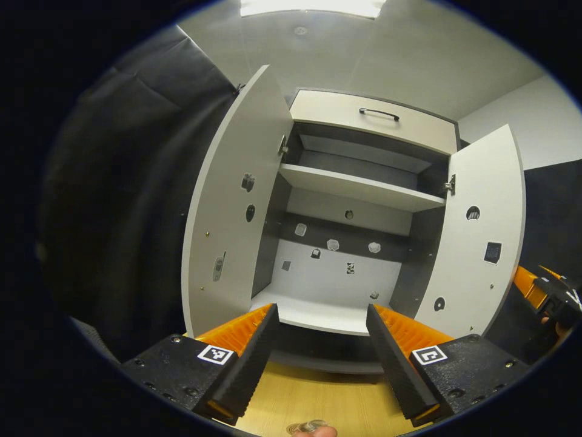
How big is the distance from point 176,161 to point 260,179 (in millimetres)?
493

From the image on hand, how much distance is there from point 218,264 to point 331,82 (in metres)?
2.251

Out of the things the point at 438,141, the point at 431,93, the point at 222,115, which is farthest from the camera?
the point at 431,93

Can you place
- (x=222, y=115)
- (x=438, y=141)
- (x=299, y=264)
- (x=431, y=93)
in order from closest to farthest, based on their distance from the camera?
(x=438, y=141) → (x=299, y=264) → (x=222, y=115) → (x=431, y=93)

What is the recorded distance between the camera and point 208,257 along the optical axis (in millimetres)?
272

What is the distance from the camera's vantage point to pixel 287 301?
583 mm

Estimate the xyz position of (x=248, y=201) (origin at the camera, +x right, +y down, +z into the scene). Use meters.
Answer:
(-0.085, -0.039, 0.380)

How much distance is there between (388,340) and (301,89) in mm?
692

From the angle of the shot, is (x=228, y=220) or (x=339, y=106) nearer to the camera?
(x=228, y=220)

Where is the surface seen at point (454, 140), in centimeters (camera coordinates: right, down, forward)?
(47.8, -27.9, 38.1)

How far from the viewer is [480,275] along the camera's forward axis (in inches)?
8.02

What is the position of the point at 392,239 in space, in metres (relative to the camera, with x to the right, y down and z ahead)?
(0.372, 0.088, 0.641)

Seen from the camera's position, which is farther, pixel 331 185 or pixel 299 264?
pixel 299 264

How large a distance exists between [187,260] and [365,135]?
0.533 m

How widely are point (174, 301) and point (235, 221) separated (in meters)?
0.756

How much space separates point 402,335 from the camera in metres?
0.079

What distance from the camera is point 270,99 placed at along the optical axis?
31.8 cm

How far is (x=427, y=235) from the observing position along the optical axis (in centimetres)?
47.8

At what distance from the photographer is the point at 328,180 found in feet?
1.706

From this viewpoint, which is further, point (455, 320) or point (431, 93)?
point (431, 93)

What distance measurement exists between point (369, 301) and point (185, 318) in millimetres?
646

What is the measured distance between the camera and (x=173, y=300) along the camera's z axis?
2.387 feet

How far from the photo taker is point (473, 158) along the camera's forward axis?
0.275m
